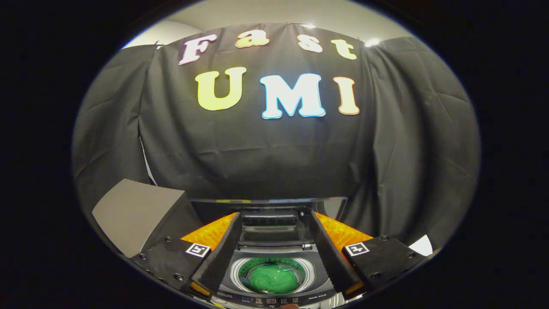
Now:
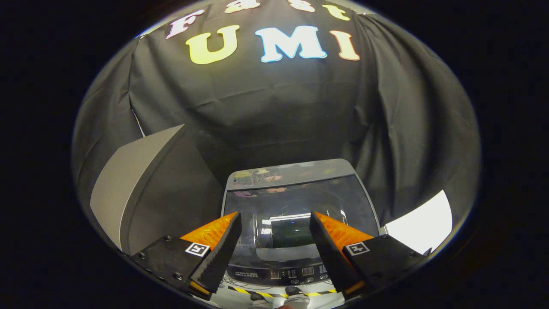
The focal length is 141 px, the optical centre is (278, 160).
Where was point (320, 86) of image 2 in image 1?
[315, 147]
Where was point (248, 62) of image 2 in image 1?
[250, 116]
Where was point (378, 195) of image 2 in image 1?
hidden
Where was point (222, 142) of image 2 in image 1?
[218, 191]
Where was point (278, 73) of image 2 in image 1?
[276, 131]
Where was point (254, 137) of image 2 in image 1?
[248, 190]
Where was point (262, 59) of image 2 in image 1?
[263, 115]
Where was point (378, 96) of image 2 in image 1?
[372, 155]
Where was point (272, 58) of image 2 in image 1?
[272, 114]
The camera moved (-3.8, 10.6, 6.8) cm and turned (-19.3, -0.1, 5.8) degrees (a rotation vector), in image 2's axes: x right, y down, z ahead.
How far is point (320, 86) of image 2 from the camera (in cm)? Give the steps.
In image 1: (315, 147)
Lens distortion: too large to triangulate
Depth by eye ≈ 66.6 cm
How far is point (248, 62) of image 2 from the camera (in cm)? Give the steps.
In image 1: (250, 116)
Lens distortion: too large to triangulate
Depth by eye ≈ 56.1 cm
